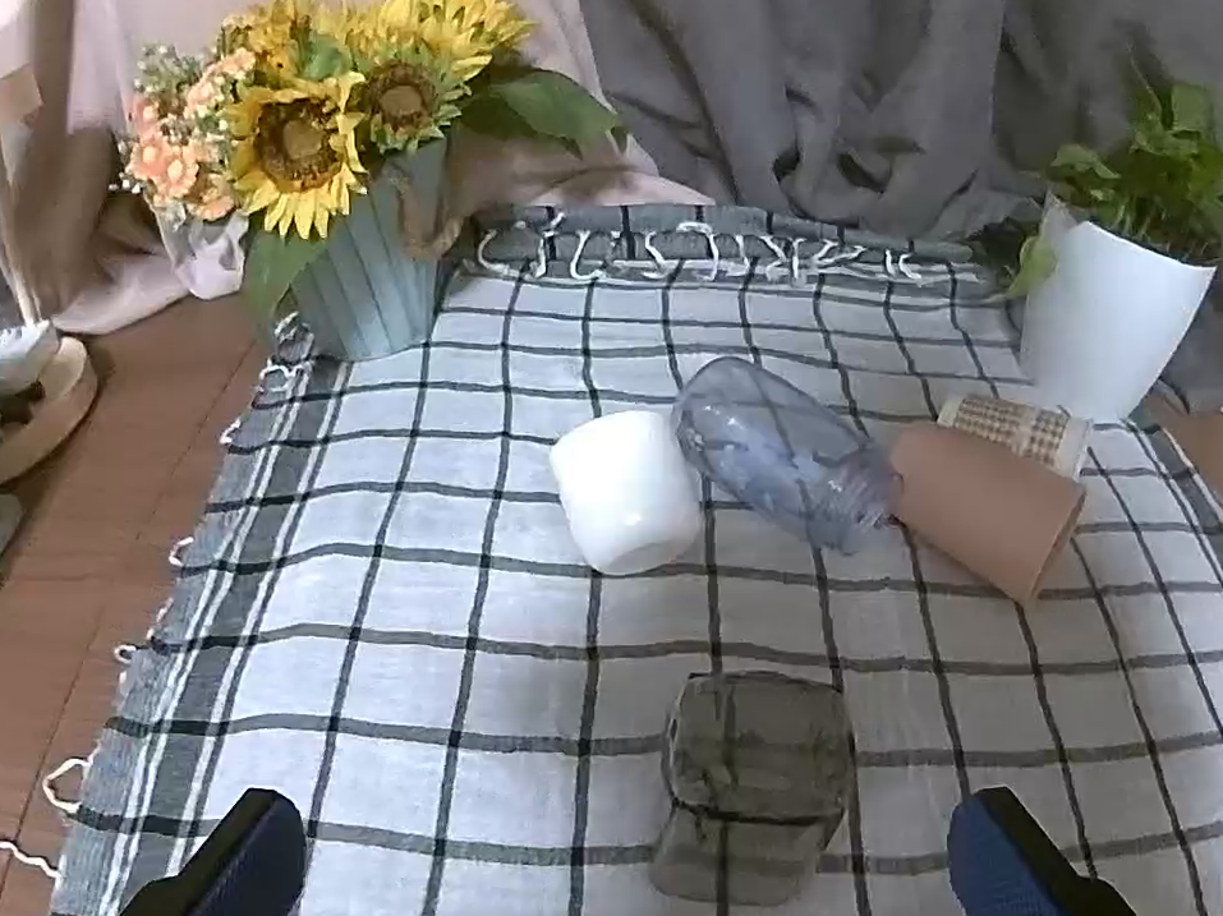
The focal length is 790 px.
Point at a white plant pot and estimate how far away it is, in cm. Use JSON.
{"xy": [1115, 307], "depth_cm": 44.1}
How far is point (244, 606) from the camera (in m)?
0.389
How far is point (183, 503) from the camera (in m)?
0.449
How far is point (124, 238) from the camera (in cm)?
60.5
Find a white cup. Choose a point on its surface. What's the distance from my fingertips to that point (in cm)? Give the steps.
Where the fingertips would meet: pixel (625, 777), depth ~ 13.1 cm
White cup: pixel (624, 480), depth ~ 37.0 cm
Ahead = object depth - fingertip depth = 37.0 - 13.1 = 23.9 cm
Right of the fingertips ~ -0.1 cm
Down from the fingertips ~ -7.8 cm
Straight-line distance = sqrt(ahead**2 + right**2 + down**2) = sqrt(23.9**2 + (-0.1)**2 + (-7.8)**2) = 25.1 cm
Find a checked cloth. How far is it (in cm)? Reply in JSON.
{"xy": [382, 635], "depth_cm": 38.0}
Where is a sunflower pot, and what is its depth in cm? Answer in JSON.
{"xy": [368, 290], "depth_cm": 49.5}
